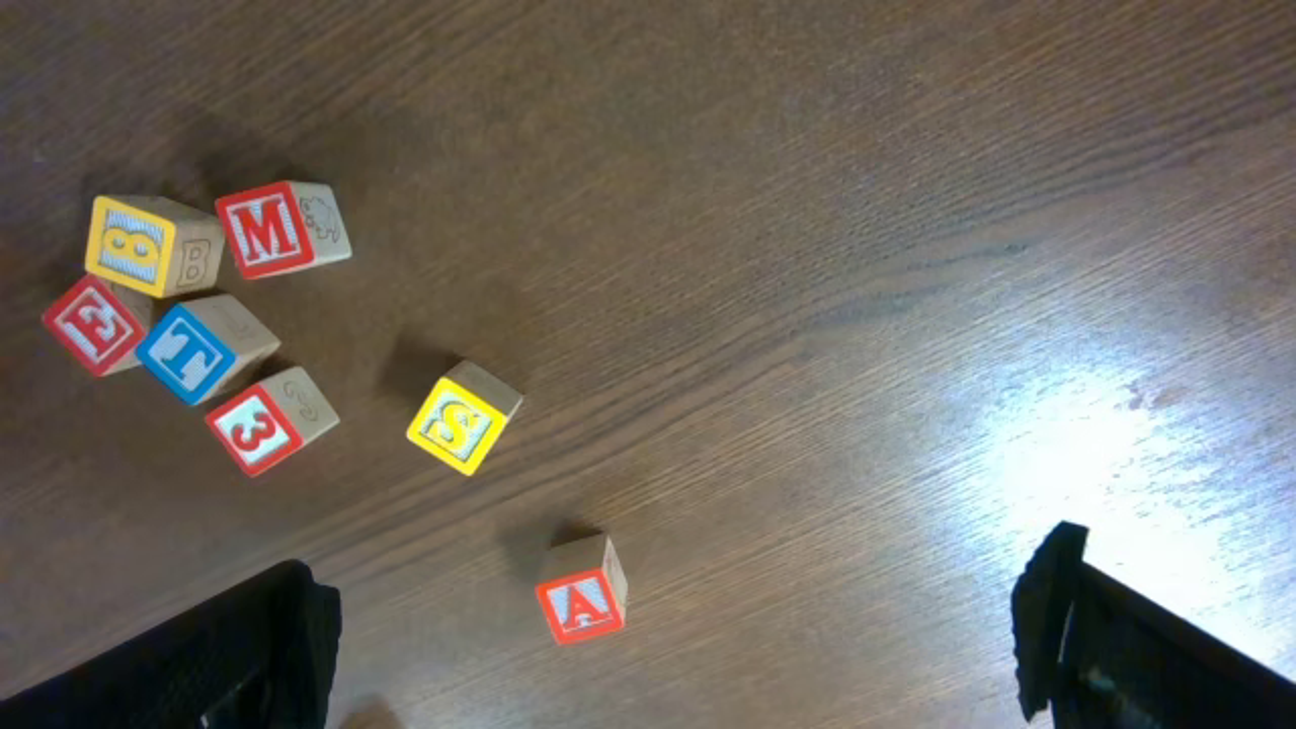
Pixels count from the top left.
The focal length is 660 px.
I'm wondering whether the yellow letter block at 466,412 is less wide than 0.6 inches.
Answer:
No
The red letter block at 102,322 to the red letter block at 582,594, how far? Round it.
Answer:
Approx. 8 inches
